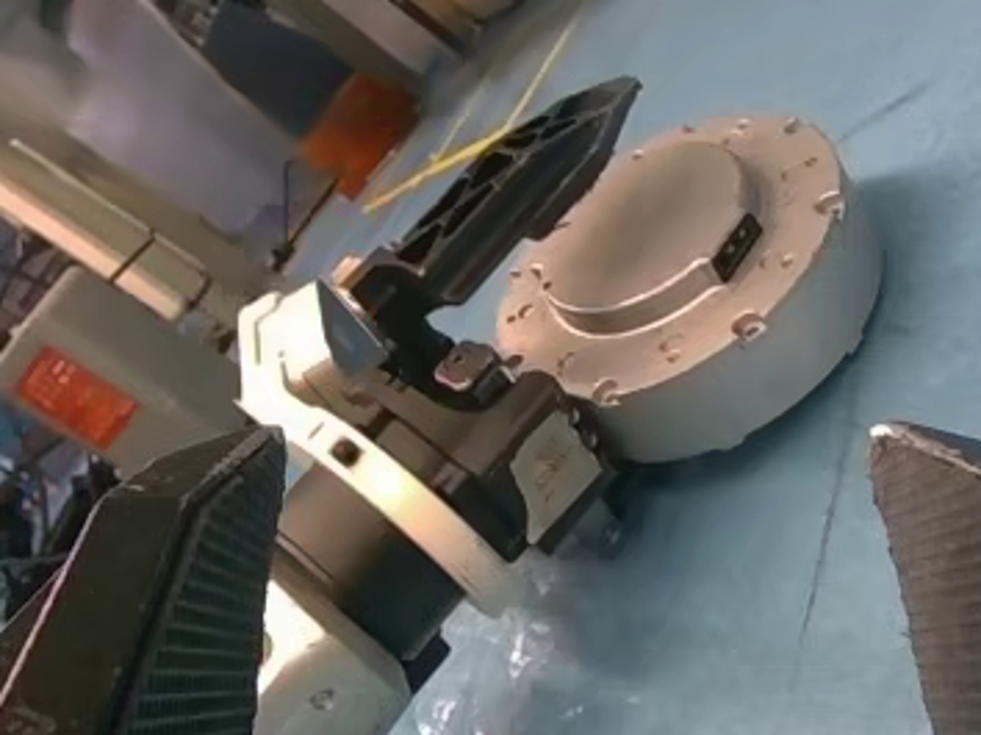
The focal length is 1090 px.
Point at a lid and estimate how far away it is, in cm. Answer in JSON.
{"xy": [658, 214], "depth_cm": 26.9}
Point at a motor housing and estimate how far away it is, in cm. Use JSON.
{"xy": [760, 339], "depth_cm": 23.3}
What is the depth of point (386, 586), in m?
0.24
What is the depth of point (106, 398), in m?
0.72
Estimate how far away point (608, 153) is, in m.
0.29
